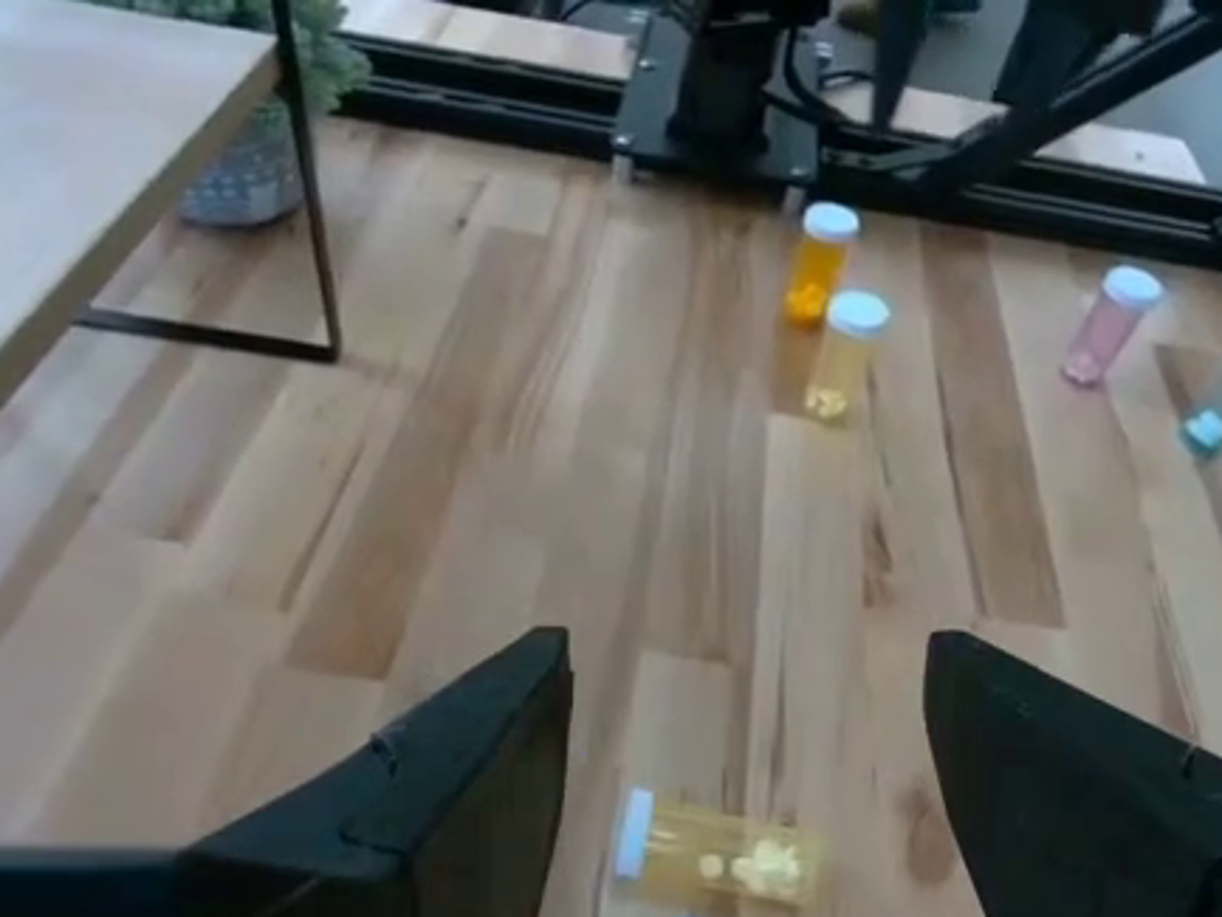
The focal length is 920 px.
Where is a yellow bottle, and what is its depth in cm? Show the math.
Location: (831, 221)
Endpoints: (807, 326), (835, 205)
Apparent size = √((835 - 807)² + (326 - 205)²) = 124 px
True size ≈ 6.4 cm
Depth = focal length × true size / apparent size = 920 × 6.4 / 124 = 47.5 cm
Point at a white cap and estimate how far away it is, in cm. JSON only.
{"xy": [856, 308], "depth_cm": 40.8}
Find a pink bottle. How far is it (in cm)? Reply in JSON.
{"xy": [1133, 292], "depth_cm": 45.5}
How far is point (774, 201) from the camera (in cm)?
56.9
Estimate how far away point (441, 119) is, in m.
0.565
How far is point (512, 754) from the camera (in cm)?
7.6
